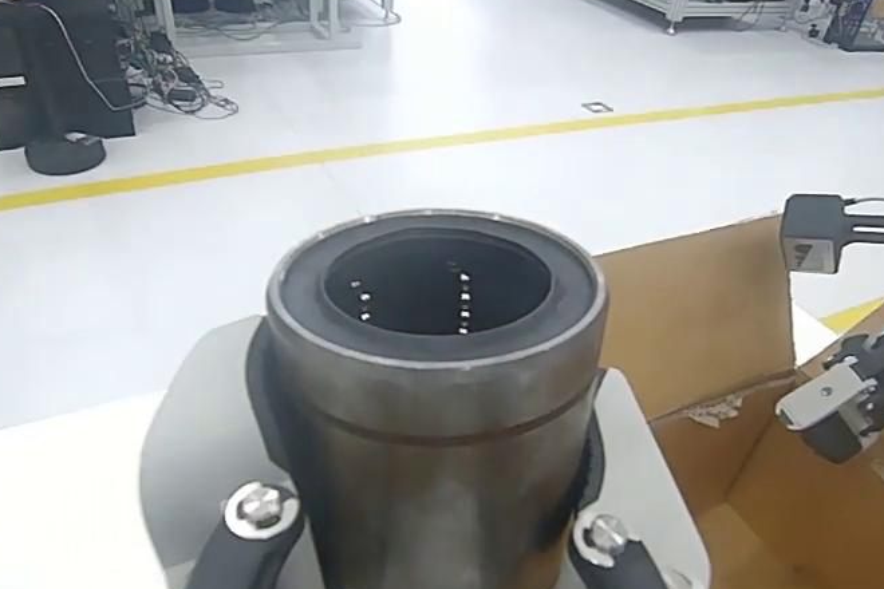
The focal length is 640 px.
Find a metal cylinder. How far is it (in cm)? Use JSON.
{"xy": [435, 380], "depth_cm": 8.2}
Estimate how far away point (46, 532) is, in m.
0.516
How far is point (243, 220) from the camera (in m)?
2.052
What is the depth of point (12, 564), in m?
0.493
